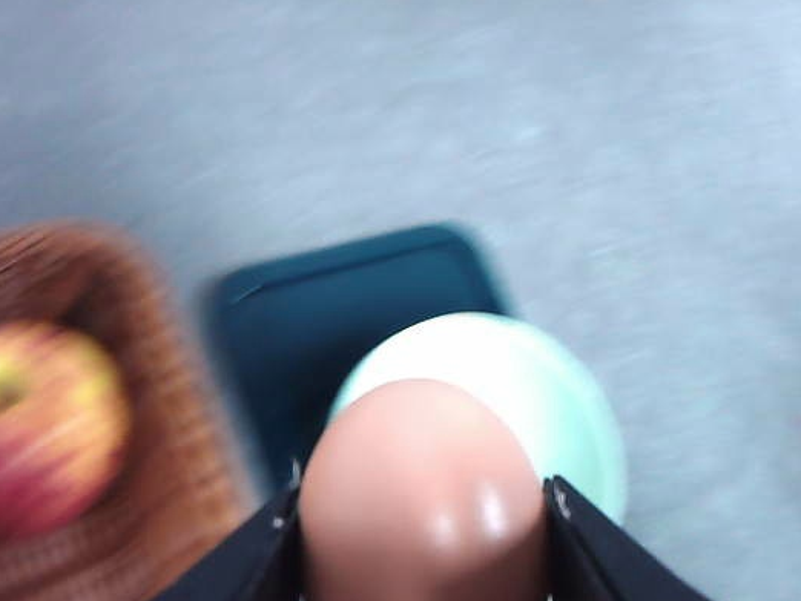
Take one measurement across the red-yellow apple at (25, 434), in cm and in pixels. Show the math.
Physical size ≈ 7.7 cm
Endpoints: (25, 321), (25, 535)
Size in the image = 535 − 321 = 214 px
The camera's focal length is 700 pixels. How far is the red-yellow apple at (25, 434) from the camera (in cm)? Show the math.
Depth = focal length × physical size ÷ size in the image = 700 × 7.7 ÷ 214 = 25.2 cm
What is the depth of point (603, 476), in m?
0.334
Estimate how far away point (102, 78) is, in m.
0.383
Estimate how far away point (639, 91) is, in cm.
54.5
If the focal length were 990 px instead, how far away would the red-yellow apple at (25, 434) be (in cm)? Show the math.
Depth = focal length × physical size ÷ size in the image = 990 × 7.7 ÷ 214 = 35.6 cm
